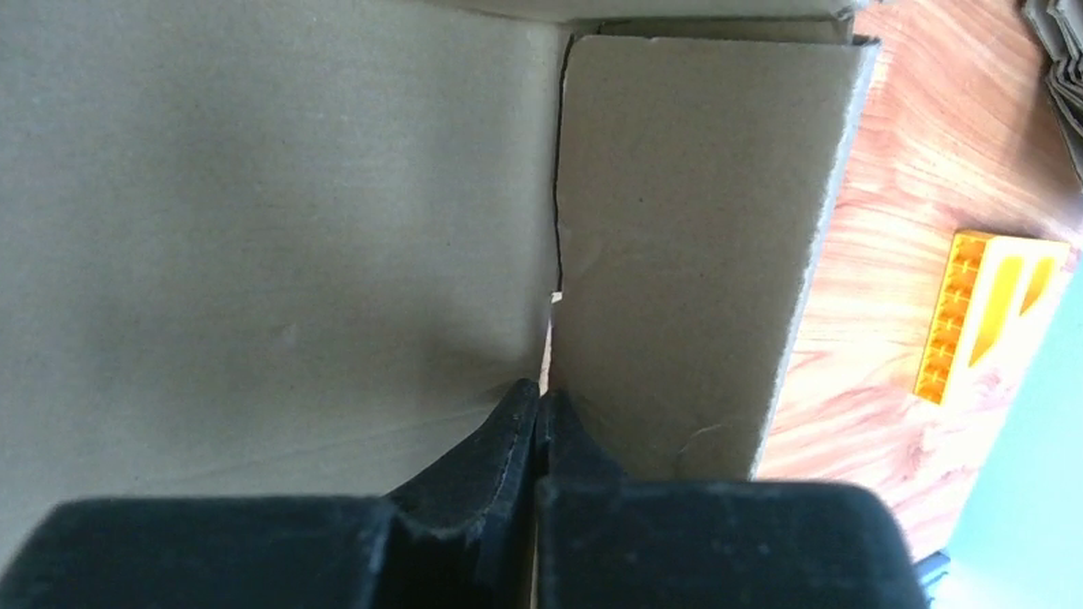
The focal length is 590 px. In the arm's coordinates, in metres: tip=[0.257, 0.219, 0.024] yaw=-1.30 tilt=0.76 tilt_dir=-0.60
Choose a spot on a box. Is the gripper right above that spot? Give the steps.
Box: pixel (277, 266)
Going straight down, the gripper lands at: (516, 377)
Offset right in the picture ~ -0.053 m
Offset up in the picture ~ 0.042 m
Picture right, in the arm's axes = (cos(yaw), sin(yaw)) = (cos(-1.30), sin(-1.30)) = (0.267, -0.964)
Picture up, in the arm's axes = (-sin(yaw), cos(yaw)) = (0.964, 0.267)
Move = offset right * picture right + offset up * picture up = -0.053 * (0.267, -0.964) + 0.042 * (0.964, 0.267) = (0.026, 0.062) m
Target = tip + move = (0.257, 0.219) + (0.026, 0.062) = (0.283, 0.281) m
Distance to move = sqrt(0.026**2 + 0.062**2) = 0.067 m
Lined up (within 0.02 m)? 0.067 >= 0.02, so no
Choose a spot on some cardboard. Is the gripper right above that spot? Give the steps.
Cardboard: pixel (694, 204)
Going straight down, the gripper lands at: (516, 377)
Offset right in the picture ~ 0.015 m
Offset up in the picture ~ 0.052 m
Picture right, in the arm's axes = (cos(yaw), sin(yaw)) = (cos(-1.30), sin(-1.30)) = (0.267, -0.964)
Picture up, in the arm's axes = (-sin(yaw), cos(yaw)) = (0.964, 0.267)
Move = offset right * picture right + offset up * picture up = 0.015 * (0.267, -0.964) + 0.052 * (0.964, 0.267) = (0.054, -0.001) m
Target = tip + move = (0.257, 0.219) + (0.054, -0.001) = (0.311, 0.218) m
Distance to move = sqrt(0.054**2 + (-0.001)**2) = 0.054 m
Lined up (within 0.02 m)? 0.054 >= 0.02, so no
